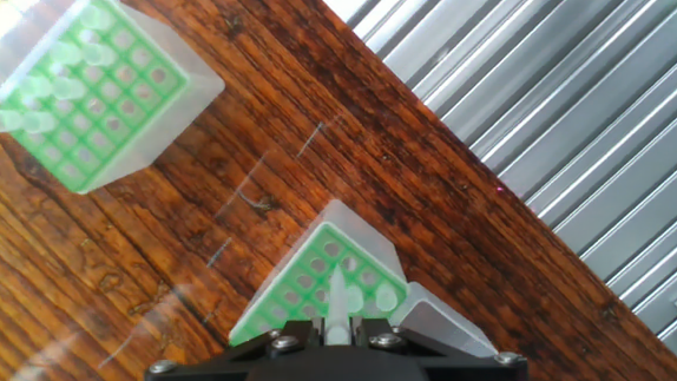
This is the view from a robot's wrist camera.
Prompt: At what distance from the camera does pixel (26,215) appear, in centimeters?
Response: 55.2 centimeters.

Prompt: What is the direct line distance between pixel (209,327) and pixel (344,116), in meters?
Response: 0.262 meters.

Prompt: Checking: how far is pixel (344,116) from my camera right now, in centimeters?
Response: 51.9 centimeters.

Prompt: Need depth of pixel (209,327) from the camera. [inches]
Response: 22.2 inches.

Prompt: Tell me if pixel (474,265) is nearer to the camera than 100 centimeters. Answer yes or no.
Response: Yes.

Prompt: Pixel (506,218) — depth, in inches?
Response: 20.9 inches.

